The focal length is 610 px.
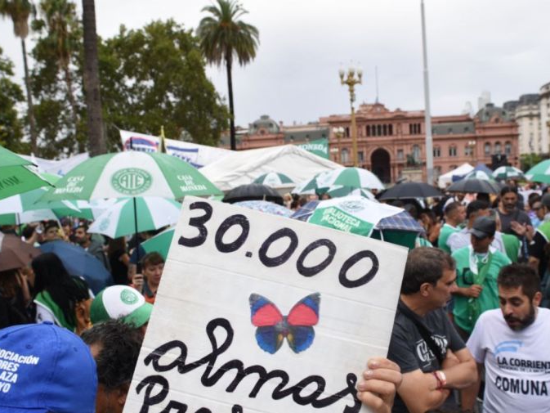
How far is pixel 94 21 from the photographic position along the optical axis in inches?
440

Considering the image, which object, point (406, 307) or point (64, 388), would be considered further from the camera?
point (406, 307)

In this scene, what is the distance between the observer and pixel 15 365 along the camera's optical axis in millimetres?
1480

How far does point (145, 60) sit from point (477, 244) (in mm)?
29547

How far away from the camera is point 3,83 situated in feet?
84.4

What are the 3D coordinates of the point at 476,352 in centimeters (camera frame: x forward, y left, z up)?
(348, -118, -85)

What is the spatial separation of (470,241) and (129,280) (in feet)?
12.1

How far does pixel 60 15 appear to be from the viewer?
31.1 m

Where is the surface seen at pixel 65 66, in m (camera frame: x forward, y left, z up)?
(31.23, 10.56, 7.07)

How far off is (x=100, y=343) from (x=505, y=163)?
23.7 meters

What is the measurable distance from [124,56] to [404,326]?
106 feet

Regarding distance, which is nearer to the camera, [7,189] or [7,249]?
[7,189]

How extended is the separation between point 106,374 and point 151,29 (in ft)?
105

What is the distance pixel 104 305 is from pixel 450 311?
322 cm

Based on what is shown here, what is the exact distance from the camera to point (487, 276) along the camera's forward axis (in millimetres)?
4972

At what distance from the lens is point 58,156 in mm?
34367

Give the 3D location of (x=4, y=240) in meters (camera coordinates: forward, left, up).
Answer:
(5.02, 2.18, -0.27)

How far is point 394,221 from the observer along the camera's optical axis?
187 inches

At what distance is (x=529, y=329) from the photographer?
327cm

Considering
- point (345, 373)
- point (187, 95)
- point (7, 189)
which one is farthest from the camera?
point (187, 95)

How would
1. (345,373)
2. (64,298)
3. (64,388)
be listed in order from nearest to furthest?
(64,388), (345,373), (64,298)

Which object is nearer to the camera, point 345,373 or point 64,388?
point 64,388

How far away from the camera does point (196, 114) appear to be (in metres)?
32.5
